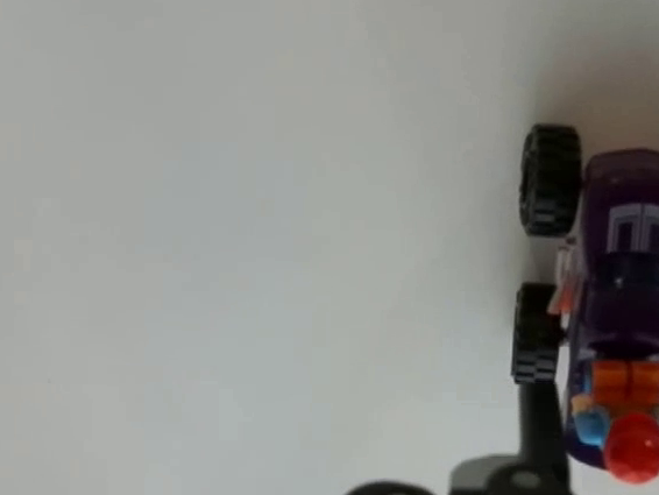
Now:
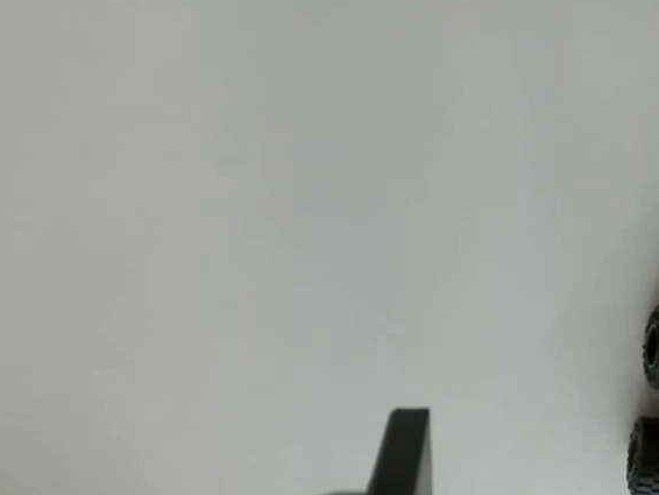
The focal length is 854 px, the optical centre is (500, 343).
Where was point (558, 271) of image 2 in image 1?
[405, 94]
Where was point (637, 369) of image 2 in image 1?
[514, 221]
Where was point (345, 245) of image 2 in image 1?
[130, 70]
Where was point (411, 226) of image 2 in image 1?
[212, 39]
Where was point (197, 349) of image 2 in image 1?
out of view
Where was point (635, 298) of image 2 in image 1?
[505, 126]
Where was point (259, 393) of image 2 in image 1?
[44, 280]
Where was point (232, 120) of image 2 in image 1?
out of view
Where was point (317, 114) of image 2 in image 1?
out of view
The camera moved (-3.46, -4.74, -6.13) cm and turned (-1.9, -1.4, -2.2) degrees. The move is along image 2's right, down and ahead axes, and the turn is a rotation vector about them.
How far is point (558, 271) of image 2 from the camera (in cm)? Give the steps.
Match in image 1: (405, 94)
Lens distortion: small
Without the rotation = (405, 94) rotated by (1.9, 1.4, 2.2) degrees = (435, 60)
Disparity in y = 60 - 271 = -211 px
Pixels from centre = 60 - 343 = -283 px
Depth = (focal length × move down - pixels from centre × move ahead) / disparity = (854 × (-4.74) - (-283) × (-6.13)) / (-211) = (-4047.96 - 1734.79) / (-211) = -5782.75 / (-211) = 27.4 cm
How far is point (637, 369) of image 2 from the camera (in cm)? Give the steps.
Match in image 1: (514, 221)
Lens distortion: small
Without the rotation = (514, 221) rotated by (1.9, 1.4, 2.2) degrees = (540, 193)
Disparity in y = 193 - 369 = -176 px
Pixels from centre = 193 - 343 = -150 px
Depth = (focal length × move down - pixels from centre × move ahead) / disparity = (854 × (-4.74) - (-150) × (-6.13)) / (-176) = (-4047.96 - 919.5) / (-176) = -4967.46 / (-176) = 28.2 cm
